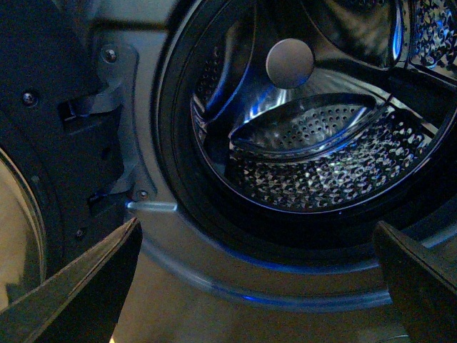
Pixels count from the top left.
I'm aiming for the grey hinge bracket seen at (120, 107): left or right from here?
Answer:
I'm going with left.
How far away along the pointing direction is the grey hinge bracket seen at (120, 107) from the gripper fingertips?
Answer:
Looks like 171 mm.
